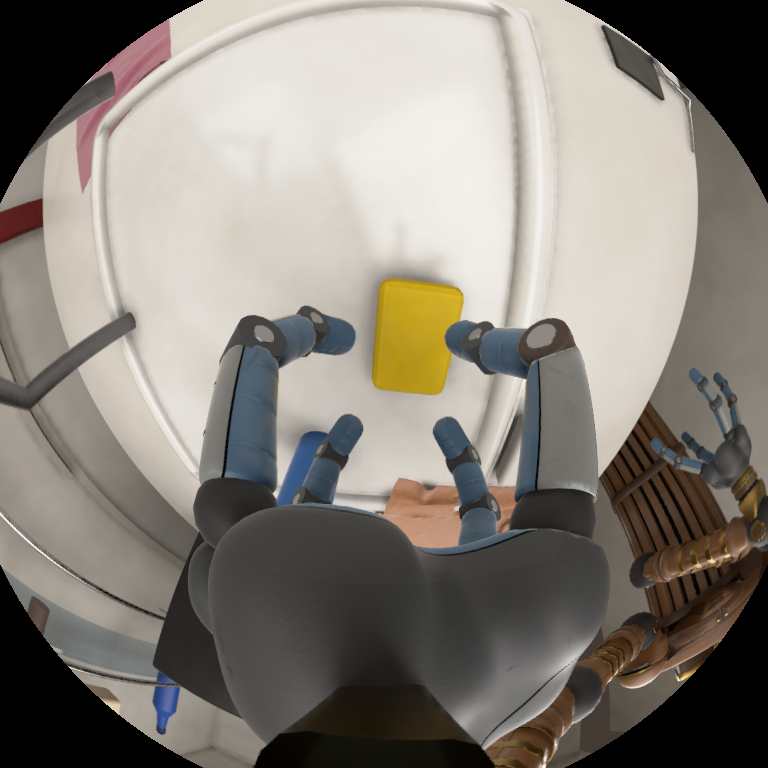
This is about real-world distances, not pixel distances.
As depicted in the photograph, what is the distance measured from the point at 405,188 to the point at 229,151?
7.58 inches

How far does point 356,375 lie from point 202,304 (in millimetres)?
215

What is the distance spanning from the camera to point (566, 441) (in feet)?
0.17

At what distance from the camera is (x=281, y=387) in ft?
1.01

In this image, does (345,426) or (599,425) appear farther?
(599,425)

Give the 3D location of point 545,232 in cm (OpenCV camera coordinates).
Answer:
(14.6, -13.7, 17.0)

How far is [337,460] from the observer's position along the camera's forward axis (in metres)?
0.17

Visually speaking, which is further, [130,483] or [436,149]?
[130,483]

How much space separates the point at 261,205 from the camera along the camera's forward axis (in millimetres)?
189

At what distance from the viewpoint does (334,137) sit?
152 mm

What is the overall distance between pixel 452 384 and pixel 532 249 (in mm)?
173

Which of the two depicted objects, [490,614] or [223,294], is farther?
[223,294]

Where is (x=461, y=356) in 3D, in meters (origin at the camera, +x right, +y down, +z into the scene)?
(0.042, -0.015, 0.134)

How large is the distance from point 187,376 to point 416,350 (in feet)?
1.11

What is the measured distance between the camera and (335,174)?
6.85 inches

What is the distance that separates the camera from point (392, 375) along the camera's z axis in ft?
0.85

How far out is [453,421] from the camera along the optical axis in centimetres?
18.1

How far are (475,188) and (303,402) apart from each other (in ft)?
1.02

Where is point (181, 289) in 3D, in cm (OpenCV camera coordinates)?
(-25.6, -11.9, 23.6)

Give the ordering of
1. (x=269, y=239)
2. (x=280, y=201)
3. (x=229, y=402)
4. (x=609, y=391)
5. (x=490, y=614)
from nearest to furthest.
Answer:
1. (x=490, y=614)
2. (x=229, y=402)
3. (x=280, y=201)
4. (x=269, y=239)
5. (x=609, y=391)

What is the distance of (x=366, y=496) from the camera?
1.407 feet

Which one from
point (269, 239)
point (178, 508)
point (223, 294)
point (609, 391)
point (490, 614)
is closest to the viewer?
point (490, 614)

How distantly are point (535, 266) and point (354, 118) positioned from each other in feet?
0.71
